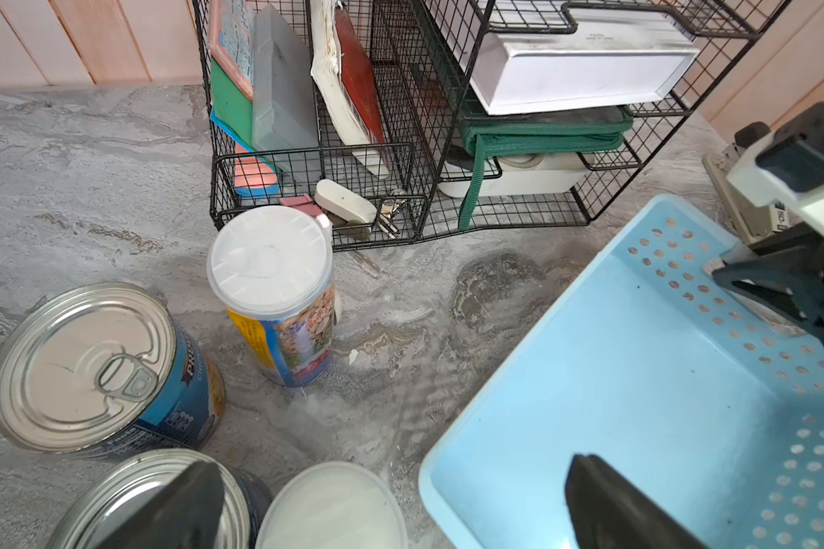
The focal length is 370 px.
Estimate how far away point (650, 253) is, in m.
0.330
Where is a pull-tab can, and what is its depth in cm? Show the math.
Position in the image: (104, 383)
Edge pixels: (105, 283), (105, 454)
Span in the image = 454 − 283 = 171 px
Physical span ≈ 8.7 cm
Distance from the camera = focal length × physical span ÷ span in the image = 370 × 8.7 ÷ 171 = 18.8 cm
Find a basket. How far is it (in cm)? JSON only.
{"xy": [770, 447], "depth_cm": 30.5}
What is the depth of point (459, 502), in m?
0.269
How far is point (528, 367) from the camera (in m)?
0.319
